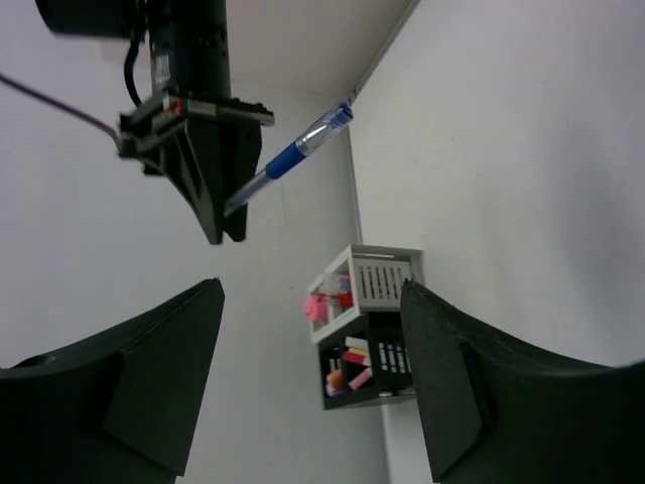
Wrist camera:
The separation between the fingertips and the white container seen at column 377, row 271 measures 18 inches.
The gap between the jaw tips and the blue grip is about 3 inches.
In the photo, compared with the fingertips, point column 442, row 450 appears lower.
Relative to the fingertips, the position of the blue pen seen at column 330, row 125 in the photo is higher.
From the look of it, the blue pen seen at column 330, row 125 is 7 inches from the camera.
